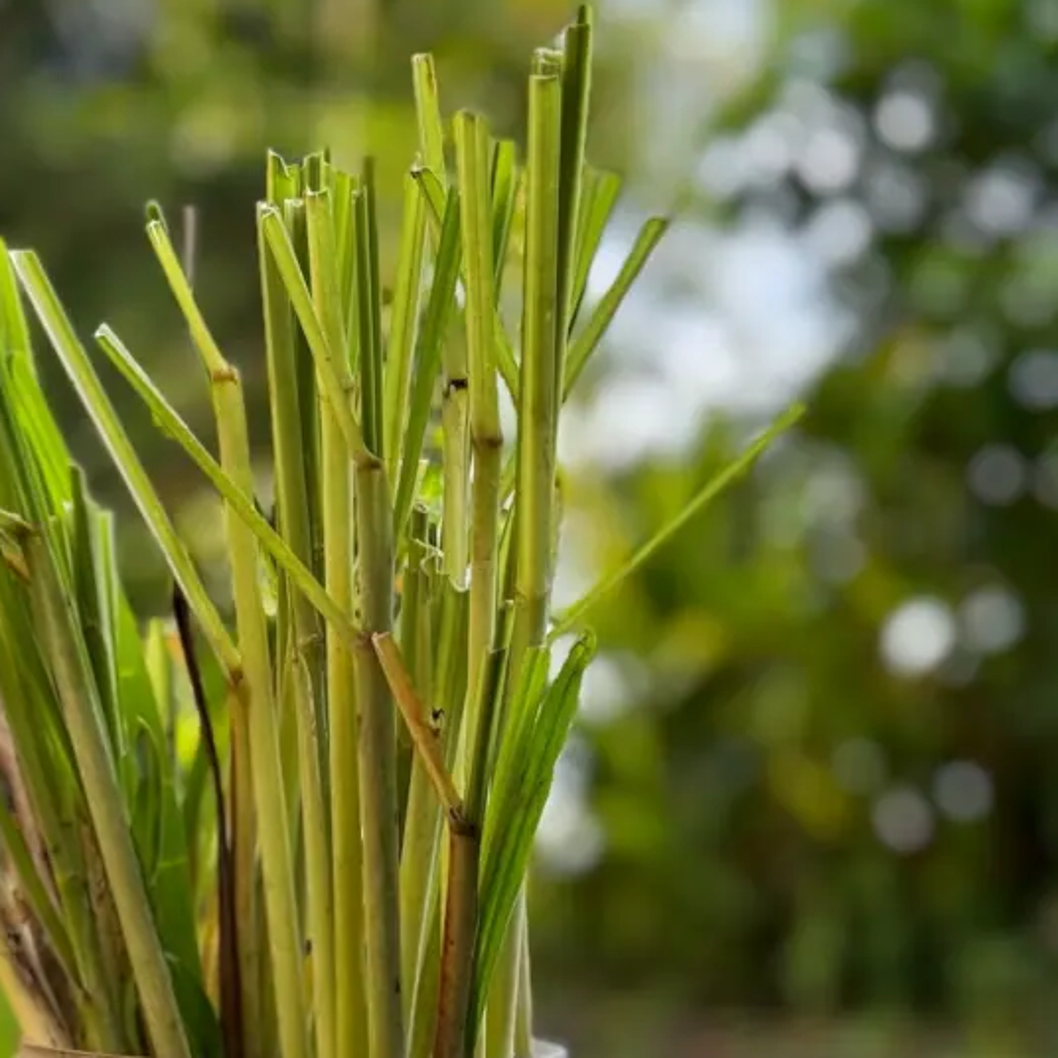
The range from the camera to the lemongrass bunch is 24.9 in.
